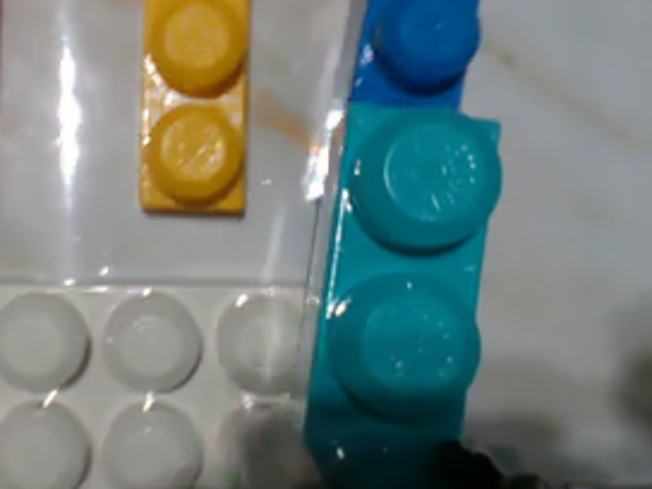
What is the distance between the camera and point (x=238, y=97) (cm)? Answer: 31.8
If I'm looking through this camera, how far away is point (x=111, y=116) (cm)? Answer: 33.1
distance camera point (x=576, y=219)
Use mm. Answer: 352
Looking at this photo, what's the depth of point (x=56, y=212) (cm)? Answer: 32.8
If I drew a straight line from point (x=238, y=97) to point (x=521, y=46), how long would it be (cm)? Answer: 9.4
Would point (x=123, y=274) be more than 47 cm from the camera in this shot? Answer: no
